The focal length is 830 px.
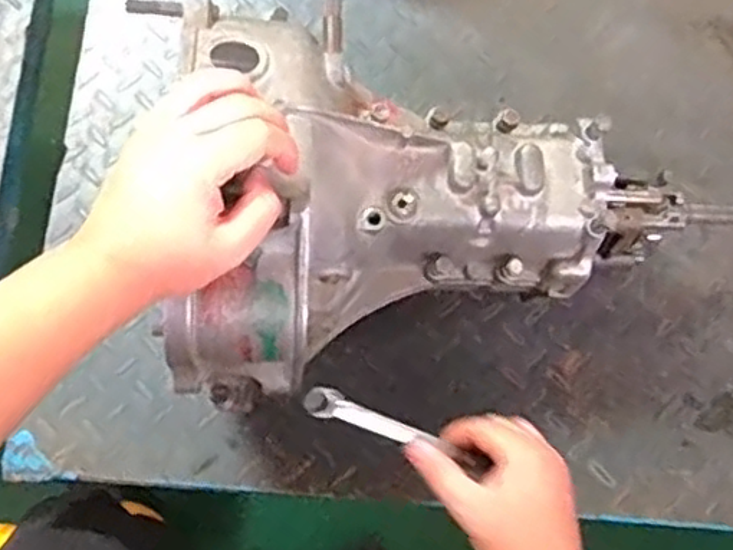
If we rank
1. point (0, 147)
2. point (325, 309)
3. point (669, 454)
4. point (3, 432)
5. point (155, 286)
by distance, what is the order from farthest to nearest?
point (0, 147) → point (669, 454) → point (325, 309) → point (155, 286) → point (3, 432)

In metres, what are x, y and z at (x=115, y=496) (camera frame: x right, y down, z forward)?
(-0.366, 0.323, 1.225)

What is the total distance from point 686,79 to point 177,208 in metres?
0.564

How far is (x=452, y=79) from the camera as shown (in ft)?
2.687

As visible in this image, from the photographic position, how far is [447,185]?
1.904 feet

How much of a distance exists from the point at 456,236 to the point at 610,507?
29.2 centimetres

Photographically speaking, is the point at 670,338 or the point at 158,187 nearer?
the point at 158,187

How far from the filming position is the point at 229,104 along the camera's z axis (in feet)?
1.509

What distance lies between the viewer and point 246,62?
1.773 ft

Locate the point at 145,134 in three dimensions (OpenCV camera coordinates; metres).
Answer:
(-0.123, -0.079, 0.468)

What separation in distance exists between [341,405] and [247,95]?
0.664 ft

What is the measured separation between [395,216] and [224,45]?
160mm

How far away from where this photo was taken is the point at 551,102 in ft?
2.635

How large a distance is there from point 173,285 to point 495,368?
1.254 ft

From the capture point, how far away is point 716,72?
0.807m

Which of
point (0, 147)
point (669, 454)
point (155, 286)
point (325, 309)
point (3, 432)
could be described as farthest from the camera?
point (0, 147)

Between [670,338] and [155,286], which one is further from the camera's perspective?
[670,338]

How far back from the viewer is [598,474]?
710 millimetres

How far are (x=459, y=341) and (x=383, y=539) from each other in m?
0.739

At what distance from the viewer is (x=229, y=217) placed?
0.458 metres

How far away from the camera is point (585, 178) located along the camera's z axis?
0.597m

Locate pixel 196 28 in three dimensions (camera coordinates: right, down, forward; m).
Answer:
(-0.111, -0.162, 0.548)

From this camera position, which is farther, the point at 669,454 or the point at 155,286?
the point at 669,454
